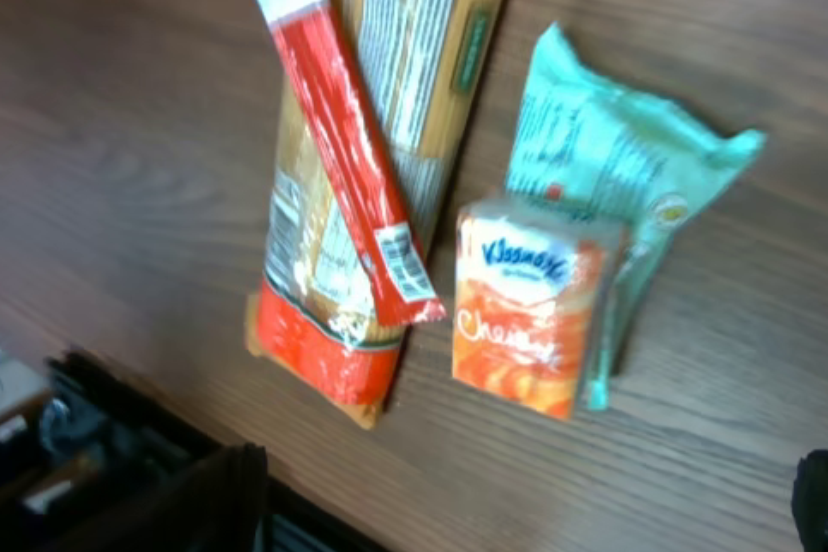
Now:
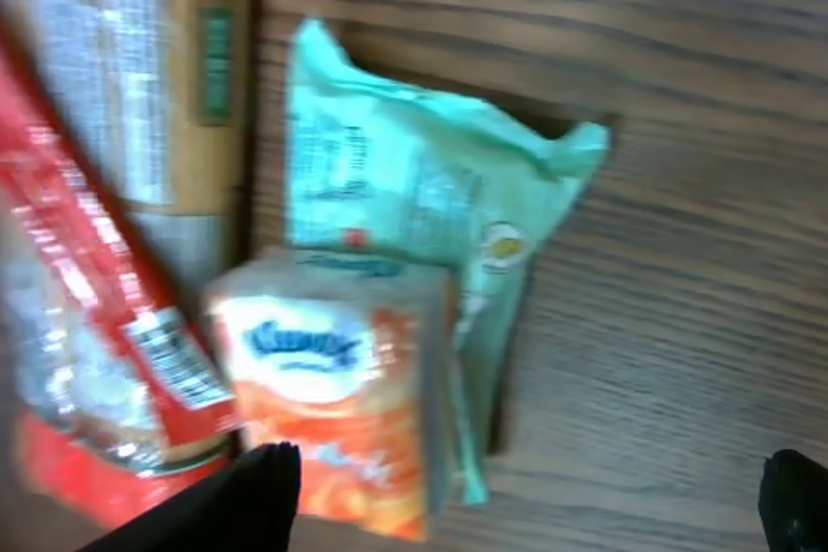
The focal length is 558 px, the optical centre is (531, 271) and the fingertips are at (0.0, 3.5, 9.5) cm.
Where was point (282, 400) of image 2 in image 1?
[497, 296]
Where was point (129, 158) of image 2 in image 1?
[400, 111]
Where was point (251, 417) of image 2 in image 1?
[466, 306]
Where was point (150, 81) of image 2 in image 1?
[426, 58]
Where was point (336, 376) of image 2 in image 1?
[543, 284]
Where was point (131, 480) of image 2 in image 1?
[339, 349]
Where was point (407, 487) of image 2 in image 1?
[566, 376]
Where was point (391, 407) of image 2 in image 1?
[574, 313]
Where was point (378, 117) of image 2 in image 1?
[592, 105]
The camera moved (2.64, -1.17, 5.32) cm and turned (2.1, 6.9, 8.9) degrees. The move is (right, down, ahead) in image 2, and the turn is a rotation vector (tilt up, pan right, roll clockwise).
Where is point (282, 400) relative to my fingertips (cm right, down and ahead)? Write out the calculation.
Match in image 1: (497, 296)
Lens distortion: small
With the camera's turn undone = (497, 296) rotated by (-2.1, -6.9, -8.9) degrees = (435, 327)
Shift in x = 435 - 282 = 153 px
Pixels from centre = 435 - 531 = -96 px
Depth = (focal length · move right - pixels from centre · move ahead) / shift = (558 · 2.64 - (-96) · 5.32) / 153 = (1473.12 - (-510.72)) / 153 = 1983.84 / 153 = 13.0 cm
Right of the camera = (x - centre x) · depth / focal length = (282 - 531) · 13.0 / 558 = -5.8 cm
Down from the camera = (y - centre y) · depth / focal length = (400 - 271) · 13.0 / 558 = 3.0 cm
From the fingertips = (right, down, depth) - fingertips = (-5.8, 3.0, 13.0) - (0.0, 3.5, 9.5) = (-5.8, -0.5, 3.5) cm
Between the fingers? no
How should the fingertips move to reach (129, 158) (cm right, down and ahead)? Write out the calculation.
Match in image 1: (400, 111)
Lens distortion: small
With the camera's turn undone = (400, 111) rotated by (-2.1, -6.9, -8.9) degrees = (306, 155)
Shift in x = 306 - 129 = 177 px
Pixels from centre = 306 - 531 = -225 px
Depth = (focal length · move right - pixels from centre · move ahead) / shift = (558 · 2.64 - (-225) · 5.32) / 177 = (1473.12 - (-1197)) / 177 = 2670.12 / 177 = 15.1 cm
Right of the camera = (x - centre x) · depth / focal length = (129 - 531) · 15.1 / 558 = -10.9 cm
Down from the camera = (y - centre y) · depth / focal length = (158 - 271) · 15.1 / 558 = -3.1 cm
From the fingertips = (right, down, depth) - fingertips = (-10.9, -3.1, 15.1) - (0.0, 3.5, 9.5) = (-10.9, -6.6, 5.6) cm
Between the fingers? no
